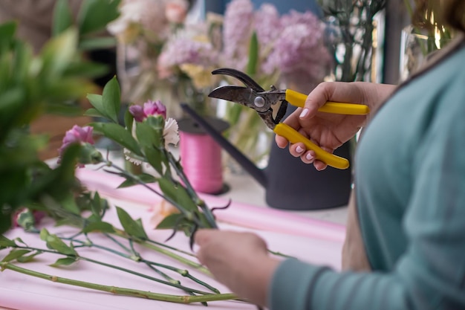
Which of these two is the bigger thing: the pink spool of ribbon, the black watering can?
black watering can
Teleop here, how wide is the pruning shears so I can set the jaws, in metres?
0.06
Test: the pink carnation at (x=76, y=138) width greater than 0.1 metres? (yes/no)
no
